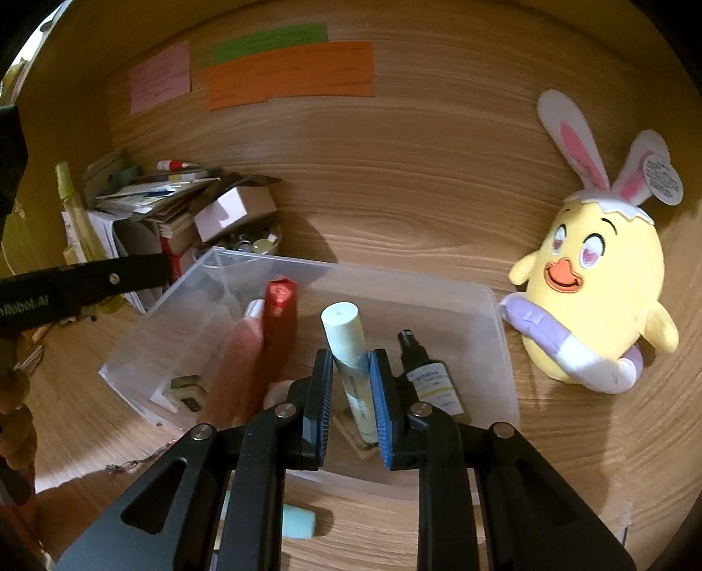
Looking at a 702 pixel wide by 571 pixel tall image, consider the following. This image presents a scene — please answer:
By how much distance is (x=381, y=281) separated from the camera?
219 mm

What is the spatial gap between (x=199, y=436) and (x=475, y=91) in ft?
1.039

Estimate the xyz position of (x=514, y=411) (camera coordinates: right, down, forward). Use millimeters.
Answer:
(93, 66, 117)

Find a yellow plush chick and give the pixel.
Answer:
(600, 299)

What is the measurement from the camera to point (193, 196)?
0.258 m

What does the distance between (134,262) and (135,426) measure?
0.548 ft

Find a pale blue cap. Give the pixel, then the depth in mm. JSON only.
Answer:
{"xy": [299, 521], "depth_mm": 121}

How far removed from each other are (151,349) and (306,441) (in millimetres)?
174

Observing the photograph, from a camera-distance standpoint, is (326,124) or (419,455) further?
(326,124)

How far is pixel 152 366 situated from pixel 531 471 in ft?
0.775

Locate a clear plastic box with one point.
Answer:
(499, 352)

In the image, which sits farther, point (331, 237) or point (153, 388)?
point (331, 237)

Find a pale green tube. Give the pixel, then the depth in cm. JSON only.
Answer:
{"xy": [347, 347], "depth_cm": 10.9}

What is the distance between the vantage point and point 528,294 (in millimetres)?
219

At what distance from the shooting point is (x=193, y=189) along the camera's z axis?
0.247 metres

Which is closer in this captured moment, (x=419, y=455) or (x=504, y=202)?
(x=419, y=455)

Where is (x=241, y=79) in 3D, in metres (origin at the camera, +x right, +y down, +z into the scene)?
(-0.123, -0.249, 0.228)

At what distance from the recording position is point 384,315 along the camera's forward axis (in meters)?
0.243

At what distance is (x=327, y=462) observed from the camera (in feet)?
0.541

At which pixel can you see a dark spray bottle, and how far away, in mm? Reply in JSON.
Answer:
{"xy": [431, 382], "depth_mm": 170}

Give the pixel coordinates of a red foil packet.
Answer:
[281, 316]

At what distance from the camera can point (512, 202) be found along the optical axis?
246 mm

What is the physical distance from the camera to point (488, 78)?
17.5 cm
